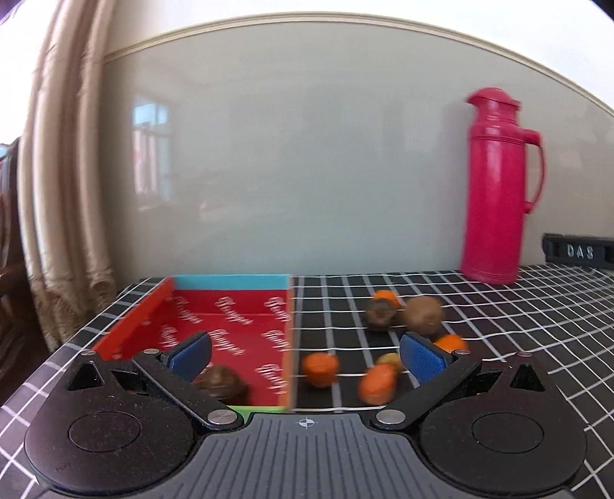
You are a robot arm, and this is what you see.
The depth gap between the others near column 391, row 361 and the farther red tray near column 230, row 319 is 121mm.
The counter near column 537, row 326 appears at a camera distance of 303mm.
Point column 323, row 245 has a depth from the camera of 557mm.
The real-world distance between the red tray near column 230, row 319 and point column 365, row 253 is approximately 307mm.
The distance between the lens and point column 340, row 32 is 435mm.
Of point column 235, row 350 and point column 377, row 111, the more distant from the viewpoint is point column 377, row 111.
